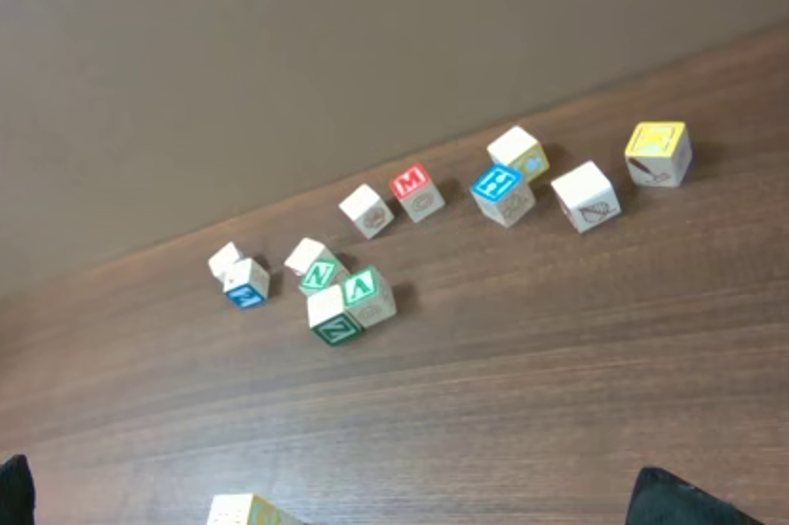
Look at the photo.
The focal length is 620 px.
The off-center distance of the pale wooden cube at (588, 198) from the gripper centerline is 169 millimetres to the right.
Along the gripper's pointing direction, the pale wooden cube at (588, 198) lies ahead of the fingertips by 320 millimetres.
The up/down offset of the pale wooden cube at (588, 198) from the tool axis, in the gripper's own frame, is 54 millimetres down.
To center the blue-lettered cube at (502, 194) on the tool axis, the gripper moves 123 millimetres to the right and 64 millimetres down.
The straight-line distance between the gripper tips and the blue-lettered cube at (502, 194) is 384 millimetres.
